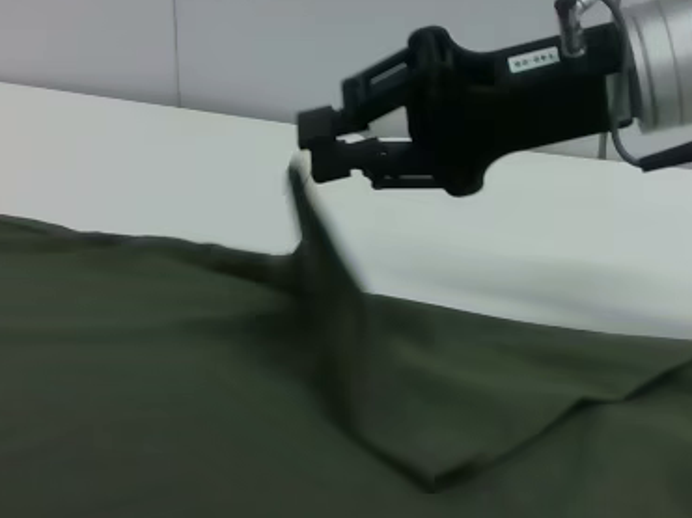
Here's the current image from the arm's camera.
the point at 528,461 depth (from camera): 47 cm.
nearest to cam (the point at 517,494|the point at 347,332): The point at 517,494.
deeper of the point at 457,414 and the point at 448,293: The point at 448,293.
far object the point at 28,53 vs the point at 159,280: The point at 28,53.
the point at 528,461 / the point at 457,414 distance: 4 cm.
